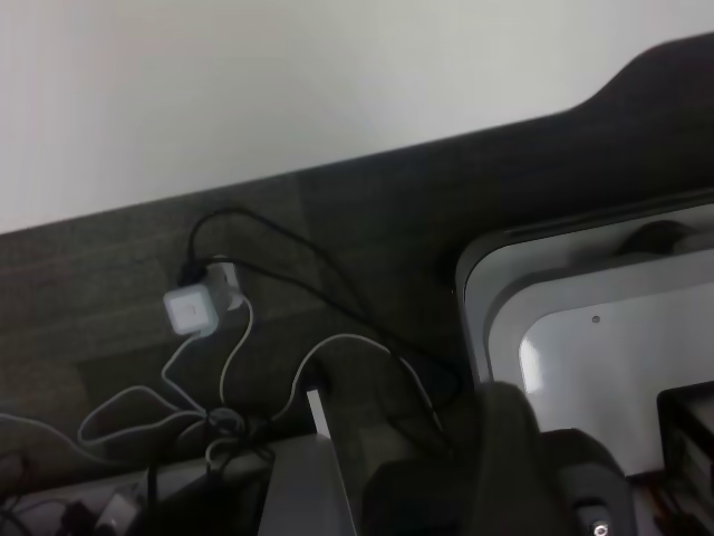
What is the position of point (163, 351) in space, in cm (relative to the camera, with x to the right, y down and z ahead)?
(-38.9, 14.5, 132.7)

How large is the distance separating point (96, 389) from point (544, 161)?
94.2cm

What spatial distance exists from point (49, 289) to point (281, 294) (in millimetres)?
434

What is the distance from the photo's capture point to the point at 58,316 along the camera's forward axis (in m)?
1.307

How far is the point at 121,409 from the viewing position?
4.403 feet

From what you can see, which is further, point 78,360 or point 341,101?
point 78,360

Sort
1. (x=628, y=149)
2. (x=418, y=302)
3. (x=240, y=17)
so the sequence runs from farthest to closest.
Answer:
(x=418, y=302)
(x=628, y=149)
(x=240, y=17)

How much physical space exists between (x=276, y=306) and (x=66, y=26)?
926 millimetres

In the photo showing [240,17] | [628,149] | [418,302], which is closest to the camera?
[240,17]

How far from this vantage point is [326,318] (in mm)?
1280

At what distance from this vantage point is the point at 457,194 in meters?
1.163

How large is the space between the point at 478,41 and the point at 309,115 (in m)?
0.100

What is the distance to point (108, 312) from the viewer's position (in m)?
1.302

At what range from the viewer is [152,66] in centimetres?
37.6

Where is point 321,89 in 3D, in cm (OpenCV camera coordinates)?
(-2.4, -10.3, 38.0)

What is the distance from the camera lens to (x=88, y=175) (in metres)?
0.390

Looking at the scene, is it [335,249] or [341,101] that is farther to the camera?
[335,249]

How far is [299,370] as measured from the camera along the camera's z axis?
1.255 meters

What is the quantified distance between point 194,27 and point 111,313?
40.56 inches

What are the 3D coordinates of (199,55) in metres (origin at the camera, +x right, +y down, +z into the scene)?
(-0.090, -0.120, 0.375)

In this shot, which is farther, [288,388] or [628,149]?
[288,388]

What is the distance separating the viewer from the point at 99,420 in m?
1.347

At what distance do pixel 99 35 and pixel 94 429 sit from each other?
1137mm
